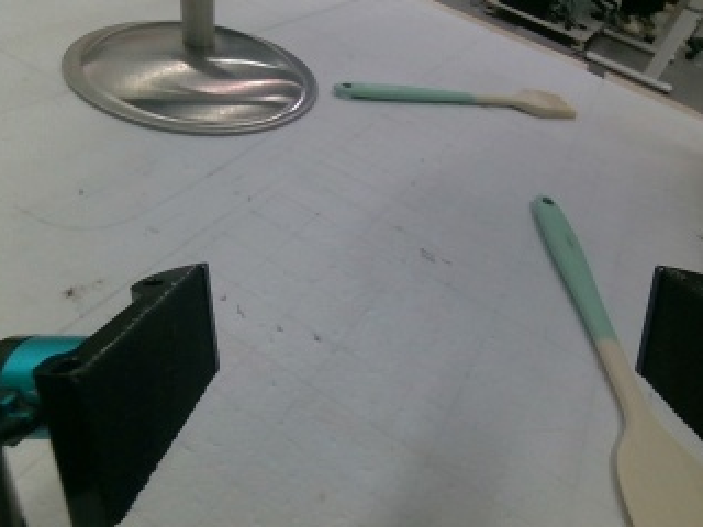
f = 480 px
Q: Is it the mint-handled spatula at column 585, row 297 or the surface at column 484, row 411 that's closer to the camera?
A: surface at column 484, row 411
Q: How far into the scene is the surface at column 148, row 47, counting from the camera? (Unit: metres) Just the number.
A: 0.31
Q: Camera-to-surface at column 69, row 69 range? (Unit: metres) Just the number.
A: 0.28
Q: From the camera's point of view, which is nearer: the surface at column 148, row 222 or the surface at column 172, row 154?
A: surface at column 148, row 222
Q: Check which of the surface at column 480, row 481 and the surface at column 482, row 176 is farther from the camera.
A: surface at column 482, row 176
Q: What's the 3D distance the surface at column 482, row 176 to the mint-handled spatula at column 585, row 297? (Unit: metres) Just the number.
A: 0.10
